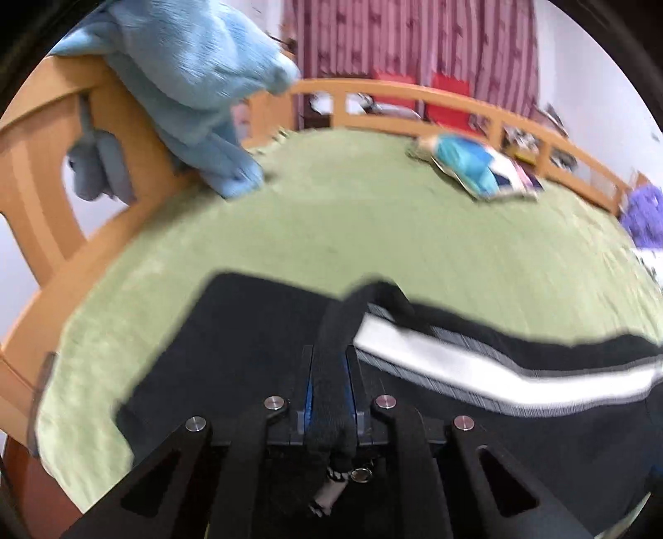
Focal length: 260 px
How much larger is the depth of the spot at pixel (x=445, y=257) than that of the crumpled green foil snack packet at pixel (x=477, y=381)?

Crumpled green foil snack packet not found.

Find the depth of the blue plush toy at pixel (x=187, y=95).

24.2 cm.

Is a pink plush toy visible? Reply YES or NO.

NO.

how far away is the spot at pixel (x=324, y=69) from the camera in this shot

159.4 cm.

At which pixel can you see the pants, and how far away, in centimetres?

(x=498, y=394), 15.5 cm

